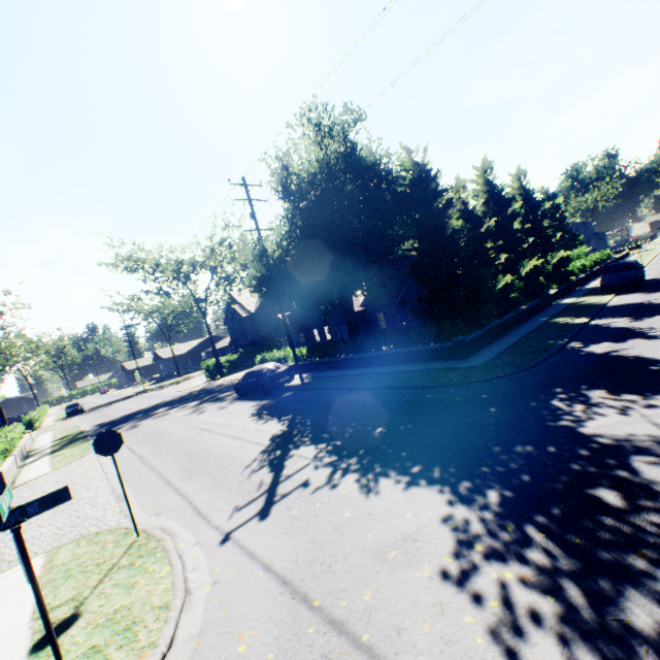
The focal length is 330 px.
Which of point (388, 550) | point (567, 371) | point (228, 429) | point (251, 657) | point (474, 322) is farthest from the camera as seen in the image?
point (474, 322)

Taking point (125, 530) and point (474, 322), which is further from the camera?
point (474, 322)

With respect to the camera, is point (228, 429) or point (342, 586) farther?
point (228, 429)

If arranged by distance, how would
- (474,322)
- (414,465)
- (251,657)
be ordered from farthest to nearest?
(474,322)
(414,465)
(251,657)

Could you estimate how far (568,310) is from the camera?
60.0ft

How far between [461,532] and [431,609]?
125 cm

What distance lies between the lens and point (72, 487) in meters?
11.8

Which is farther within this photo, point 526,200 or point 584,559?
point 526,200

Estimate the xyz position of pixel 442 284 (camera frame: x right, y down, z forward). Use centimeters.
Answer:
(568, -231, 1661)

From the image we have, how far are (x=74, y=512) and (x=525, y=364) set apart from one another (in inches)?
571

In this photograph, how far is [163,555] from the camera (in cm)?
598

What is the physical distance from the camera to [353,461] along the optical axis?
7750 mm

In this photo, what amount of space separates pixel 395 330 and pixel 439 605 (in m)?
14.9

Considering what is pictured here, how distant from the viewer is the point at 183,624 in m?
4.41

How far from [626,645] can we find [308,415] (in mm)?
10460

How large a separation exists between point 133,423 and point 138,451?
33.4ft

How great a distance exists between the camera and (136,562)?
5.99 meters

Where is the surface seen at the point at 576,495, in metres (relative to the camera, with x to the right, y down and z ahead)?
(3.53, 2.36, 4.71)

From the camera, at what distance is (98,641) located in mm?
4410

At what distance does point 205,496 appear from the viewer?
813 cm

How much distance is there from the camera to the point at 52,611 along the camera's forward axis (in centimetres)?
532

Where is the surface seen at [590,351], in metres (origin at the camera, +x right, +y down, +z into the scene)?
(8.57, 0.70, 10.87)

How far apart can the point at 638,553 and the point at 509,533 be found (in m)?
1.28
